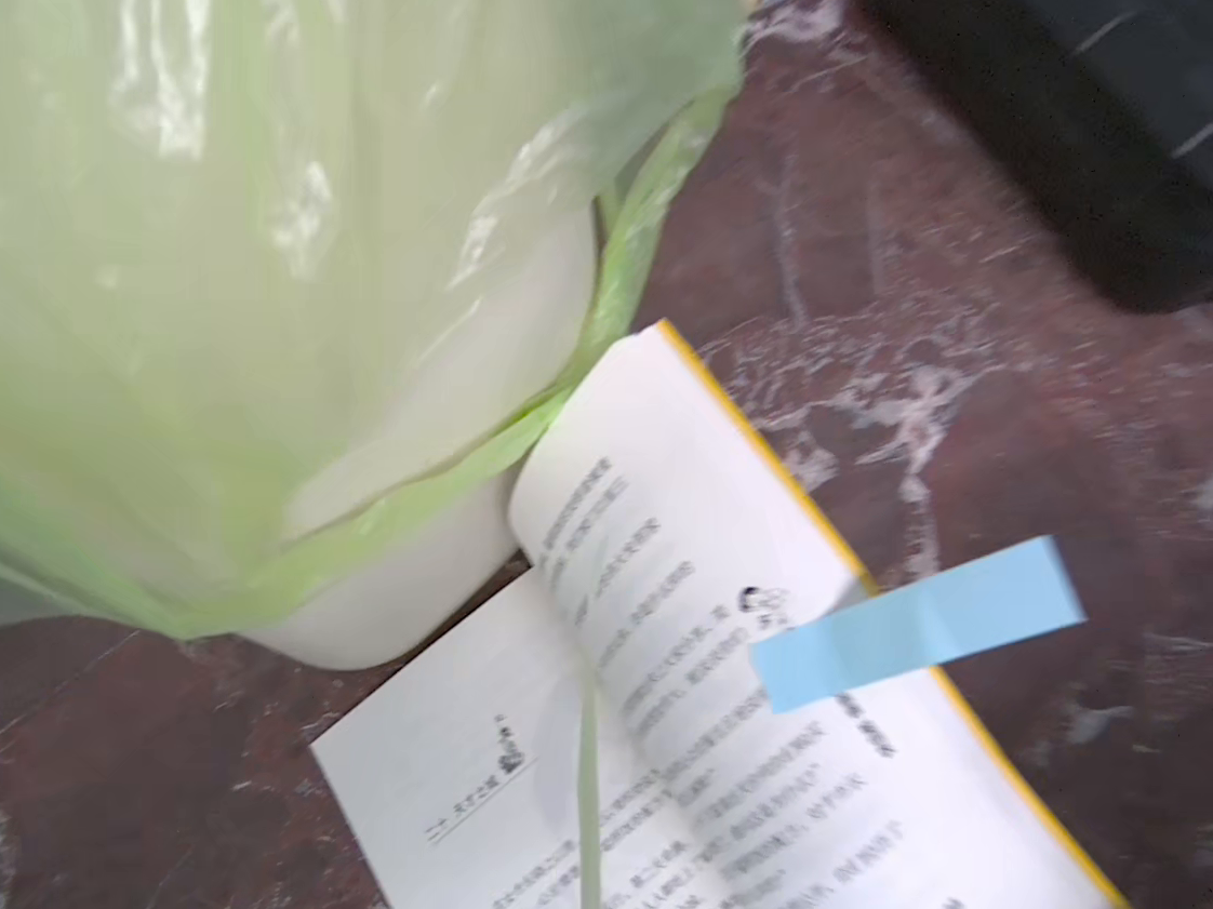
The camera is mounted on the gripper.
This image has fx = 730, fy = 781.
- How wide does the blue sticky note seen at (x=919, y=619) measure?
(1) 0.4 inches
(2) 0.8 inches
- 2
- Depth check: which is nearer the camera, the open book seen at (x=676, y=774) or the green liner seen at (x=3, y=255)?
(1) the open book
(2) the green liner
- 2
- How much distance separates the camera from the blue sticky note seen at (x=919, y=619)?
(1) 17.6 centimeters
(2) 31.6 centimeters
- 1
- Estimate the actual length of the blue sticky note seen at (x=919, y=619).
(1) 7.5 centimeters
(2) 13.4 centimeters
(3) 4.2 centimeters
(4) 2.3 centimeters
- 1
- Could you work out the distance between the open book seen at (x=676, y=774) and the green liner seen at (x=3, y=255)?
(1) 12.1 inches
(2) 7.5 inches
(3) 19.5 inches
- 2
